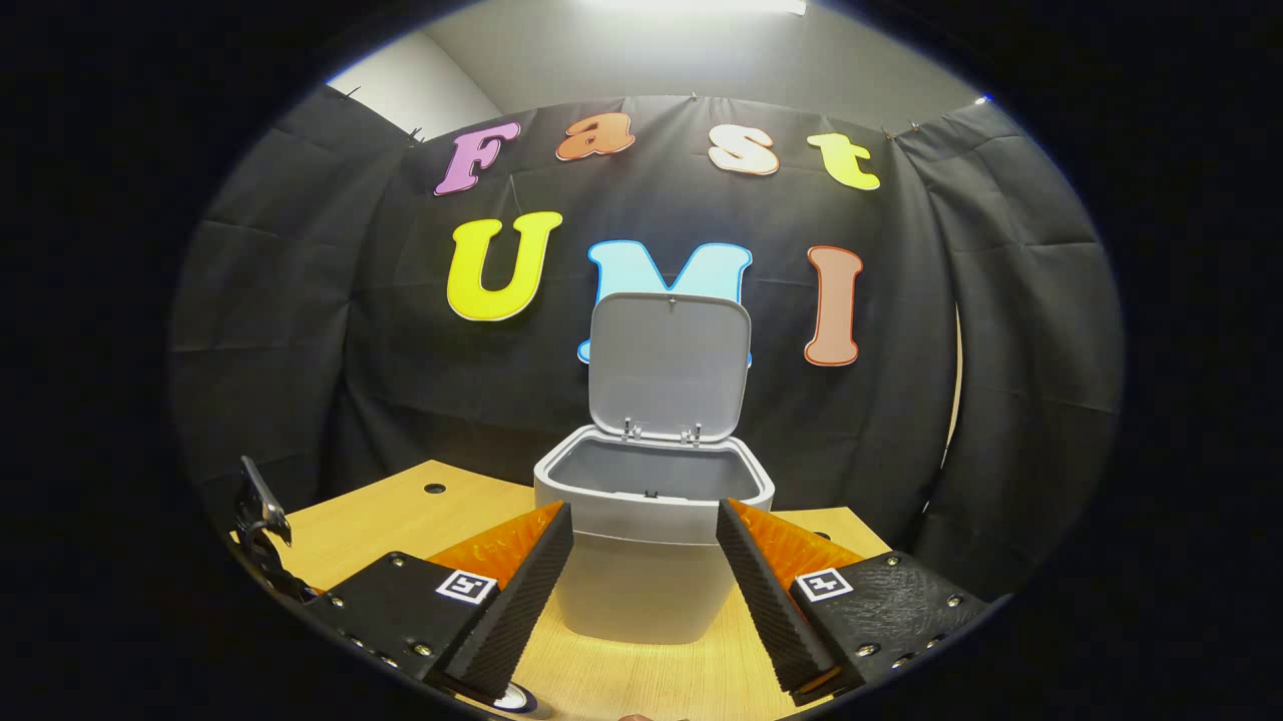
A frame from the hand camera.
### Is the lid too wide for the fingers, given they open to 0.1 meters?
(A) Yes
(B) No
A

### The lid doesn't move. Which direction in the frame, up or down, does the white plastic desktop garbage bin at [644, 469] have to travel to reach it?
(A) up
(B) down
A

